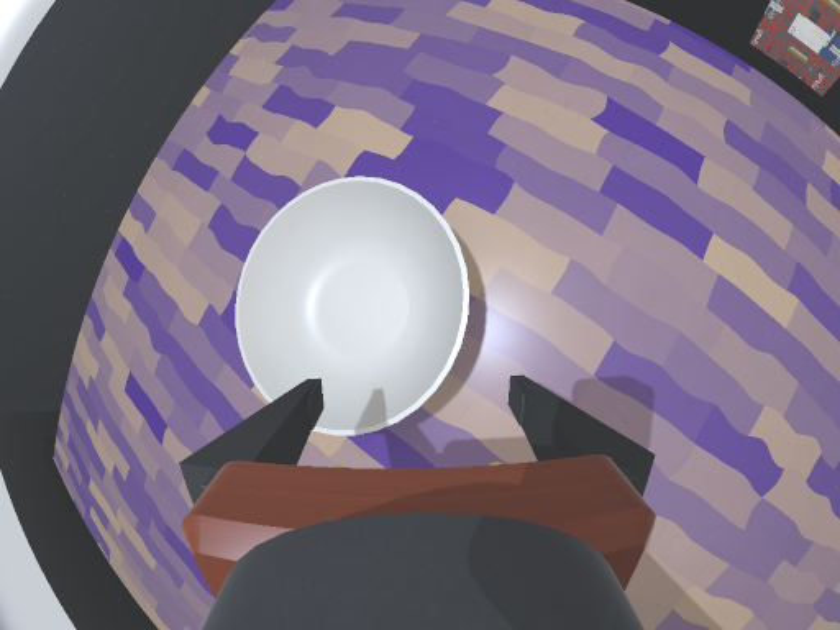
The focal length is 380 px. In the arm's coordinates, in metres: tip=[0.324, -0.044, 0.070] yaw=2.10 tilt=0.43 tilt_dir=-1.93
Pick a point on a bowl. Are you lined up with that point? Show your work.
Bowl: at (353, 302)
Spot straight below the gripper: (430, 388)
Gap right in the image ≈ -0.061 m
Gap up in the image ≈ 0.053 m
Image right, in the arm's axes = (cos(yaw), sin(yaw)) = (cos(2.10), sin(2.10)) = (-0.505, 0.863)
Image up, in the arm's axes = (-sin(yaw), cos(yaw)) = (-0.863, -0.505)
Move = gap right · image right + gap up · image up = -0.061 · (-0.505, 0.863) + 0.053 · (-0.863, -0.505) = (-0.015, -0.079) m
Target = tip + move = (0.324, -0.044) + (-0.015, -0.079) = (0.309, -0.123) m
Length of the move = √((-0.015)² + (-0.079)²) = 0.080 m
Lined up (within 0.02 m)? 0.080 ≥ 0.02, so no
